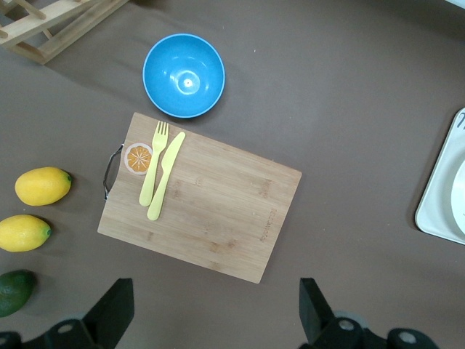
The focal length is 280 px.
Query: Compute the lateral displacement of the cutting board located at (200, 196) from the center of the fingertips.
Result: Left 0.056 m.
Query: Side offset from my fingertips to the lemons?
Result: Left 0.318 m.
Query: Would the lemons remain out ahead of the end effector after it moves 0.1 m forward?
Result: Yep.
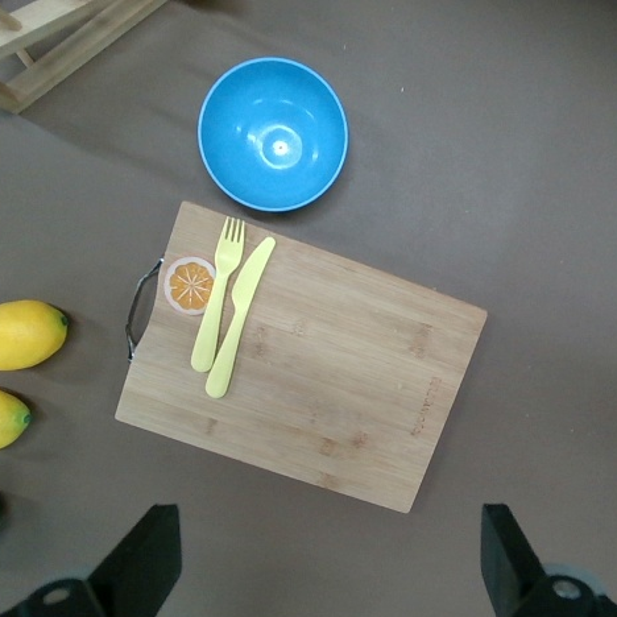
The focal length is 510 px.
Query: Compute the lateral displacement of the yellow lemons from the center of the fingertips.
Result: Left 0.317 m.
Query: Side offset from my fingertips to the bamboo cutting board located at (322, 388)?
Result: Left 0.034 m.
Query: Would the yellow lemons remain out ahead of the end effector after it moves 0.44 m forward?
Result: Nope.
